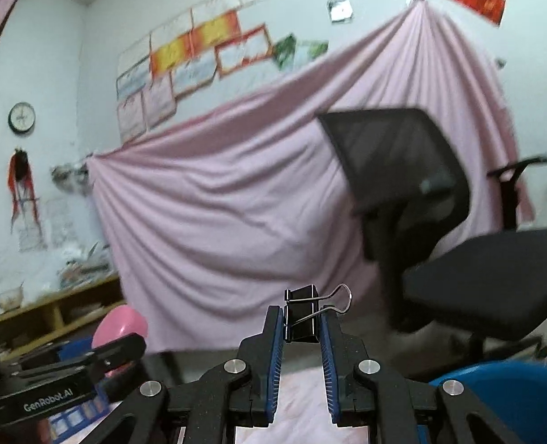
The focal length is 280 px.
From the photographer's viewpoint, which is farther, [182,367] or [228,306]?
[182,367]

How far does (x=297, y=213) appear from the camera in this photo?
103.1 centimetres

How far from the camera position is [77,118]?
144.6 cm

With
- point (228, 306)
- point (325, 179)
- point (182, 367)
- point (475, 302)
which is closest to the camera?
point (475, 302)

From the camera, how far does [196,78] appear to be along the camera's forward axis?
1182mm

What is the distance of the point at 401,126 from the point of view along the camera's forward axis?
76.2 centimetres

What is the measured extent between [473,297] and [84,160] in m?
1.81

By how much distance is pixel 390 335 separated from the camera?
1.01 metres

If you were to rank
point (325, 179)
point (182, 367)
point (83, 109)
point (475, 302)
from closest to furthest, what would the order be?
point (475, 302) → point (325, 179) → point (182, 367) → point (83, 109)

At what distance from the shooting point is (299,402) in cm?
27.5

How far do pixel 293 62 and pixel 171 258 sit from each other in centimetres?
100.6

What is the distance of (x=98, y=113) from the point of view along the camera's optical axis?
1.38 metres

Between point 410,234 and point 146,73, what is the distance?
4.980 ft

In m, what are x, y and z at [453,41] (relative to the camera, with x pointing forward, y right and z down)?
(0.766, 0.710, -0.769)

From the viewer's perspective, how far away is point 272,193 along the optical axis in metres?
1.07

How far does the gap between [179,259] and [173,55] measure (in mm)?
1065

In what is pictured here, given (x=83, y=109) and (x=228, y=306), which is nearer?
(x=228, y=306)

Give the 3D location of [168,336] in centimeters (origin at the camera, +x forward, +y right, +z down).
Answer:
(117.4, -51.6, 53.7)

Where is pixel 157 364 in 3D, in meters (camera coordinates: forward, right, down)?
(1.366, -0.707, 0.819)

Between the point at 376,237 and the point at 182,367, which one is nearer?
the point at 376,237

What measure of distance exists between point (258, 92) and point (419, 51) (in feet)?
2.32

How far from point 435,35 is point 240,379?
1345mm

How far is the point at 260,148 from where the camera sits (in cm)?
107.3
